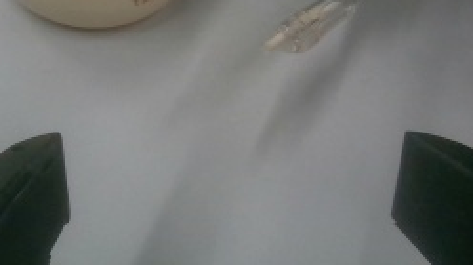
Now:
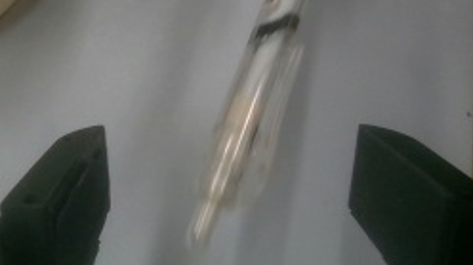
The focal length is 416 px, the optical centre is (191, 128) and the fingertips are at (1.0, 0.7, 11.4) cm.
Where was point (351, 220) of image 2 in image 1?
[396, 232]
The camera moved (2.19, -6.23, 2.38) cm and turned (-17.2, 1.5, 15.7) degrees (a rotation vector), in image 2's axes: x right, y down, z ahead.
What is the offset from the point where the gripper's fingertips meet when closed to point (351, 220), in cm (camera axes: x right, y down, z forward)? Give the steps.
Match in image 1: (396, 232)
Lens distortion: small
Without the rotation = (396, 232) rotated by (17.2, -1.5, -15.7) degrees = (384, 50)
Shift in y = 50 - 220 = -170 px
Pixels from centre = 50 - 128 = -78 px
Depth = (focal length × move down - pixels from centre × move ahead) / shift = (416 × (-6.23) - (-78) × 2.38) / (-170) = (-2591.68 - (-185.64)) / (-170) = -2406.04 / (-170) = 14.2 cm
Right of the camera = (x - centre x) × depth / focal length = (351 - 191) × 14.2 / 416 = 5.5 cm
Down from the camera = (y - centre y) × depth / focal length = (220 - 128) × 14.2 / 416 = 3.1 cm
Offset = (right, down, depth) - fingertips = (5.5, 3.1, 14.2) - (1.0, 0.7, 11.4) = (4.5, 2.4, 2.8) cm
Between the fingers? no
